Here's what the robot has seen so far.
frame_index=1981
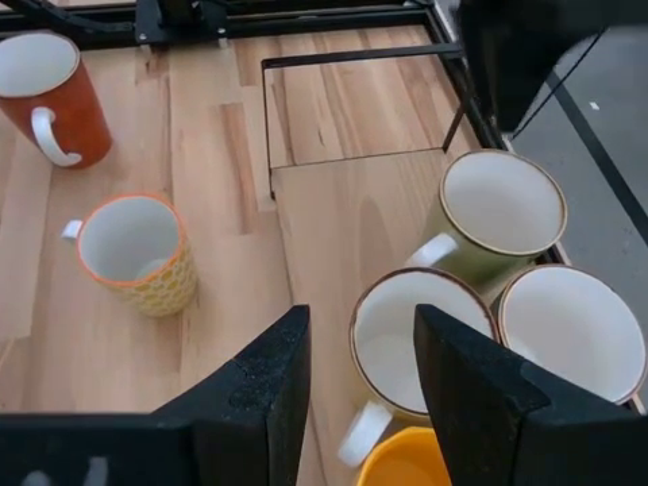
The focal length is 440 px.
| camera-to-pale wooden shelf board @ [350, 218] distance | 44.9 cm |
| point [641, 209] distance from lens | 161.5 cm |
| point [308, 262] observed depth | 42.2 cm |
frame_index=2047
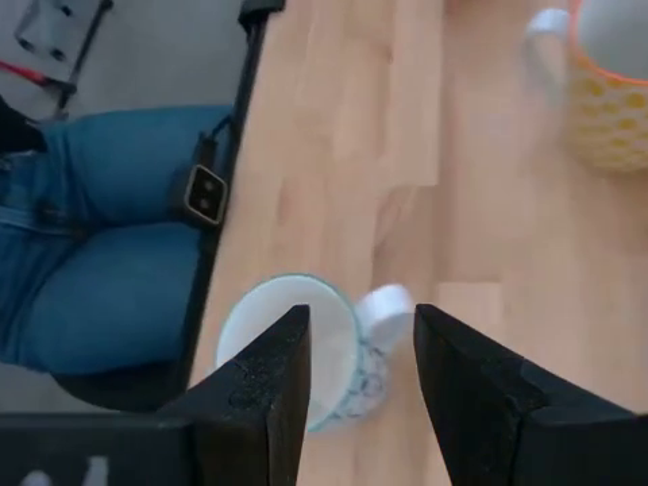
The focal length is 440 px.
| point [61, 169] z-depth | 56.8 cm |
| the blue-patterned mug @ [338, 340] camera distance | 21.5 cm |
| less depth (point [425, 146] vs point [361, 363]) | Point [361, 363] |
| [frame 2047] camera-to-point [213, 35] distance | 145.4 cm |
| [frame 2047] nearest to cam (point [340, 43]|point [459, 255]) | Point [459, 255] |
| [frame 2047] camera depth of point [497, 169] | 32.5 cm |
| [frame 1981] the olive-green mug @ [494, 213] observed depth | 31.9 cm |
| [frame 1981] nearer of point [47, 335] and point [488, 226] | Point [488, 226] |
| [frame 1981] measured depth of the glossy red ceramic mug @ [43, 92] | 40.8 cm |
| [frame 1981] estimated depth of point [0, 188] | 49.6 cm |
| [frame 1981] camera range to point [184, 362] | 41.3 cm |
